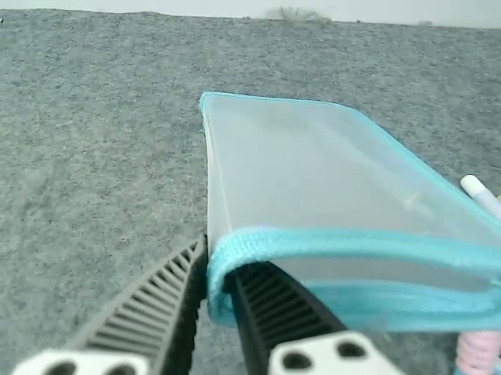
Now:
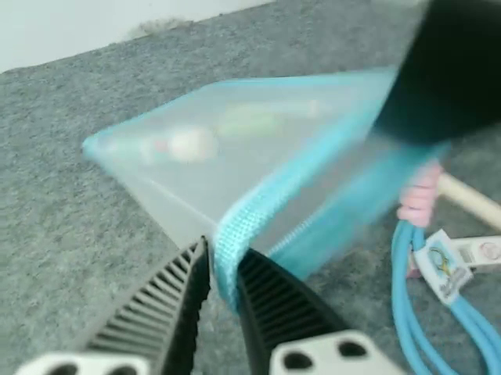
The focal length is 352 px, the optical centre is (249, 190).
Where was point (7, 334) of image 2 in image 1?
[93, 259]
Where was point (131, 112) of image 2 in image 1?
[251, 90]
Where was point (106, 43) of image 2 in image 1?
[241, 15]
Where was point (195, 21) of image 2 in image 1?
[332, 20]
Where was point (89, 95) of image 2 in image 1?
[215, 60]
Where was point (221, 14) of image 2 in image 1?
[358, 21]
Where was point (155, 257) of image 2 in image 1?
hidden
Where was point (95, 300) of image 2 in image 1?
hidden
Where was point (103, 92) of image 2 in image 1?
[228, 62]
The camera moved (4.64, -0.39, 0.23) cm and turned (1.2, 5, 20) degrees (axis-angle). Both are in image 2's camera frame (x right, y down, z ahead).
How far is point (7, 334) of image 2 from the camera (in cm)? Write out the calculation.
Match in image 1: (93, 259)
Lens distortion: small
With the camera's turn undone = (93, 259) rotated by (-1.2, -5, -20) degrees = (91, 327)
Parallax in x = 91 - 7 = 84 px
Pixels from centre = 91 - 249 = -158 px
Depth = (focal length * move right - pixels from centre * move ahead) / parallax = (352 * 4.64 - (-158) * 0.23) / 84 = (1633.28 - (-36.34)) / 84 = 1669.62 / 84 = 19.9 cm
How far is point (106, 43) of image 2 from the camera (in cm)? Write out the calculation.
Match in image 1: (241, 15)
Lens distortion: small
With the camera's turn undone = (241, 15) rotated by (-1.2, -5, -20) degrees = (152, 40)
Parallax in x = 152 - 106 = 46 px
Pixels from centre = 152 - 249 = -97 px
Depth = (focal length * move right - pixels from centre * move ahead) / parallax = (352 * 4.64 - (-97) * 0.23) / 46 = (1633.28 - (-22.31)) / 46 = 1655.59 / 46 = 36.0 cm
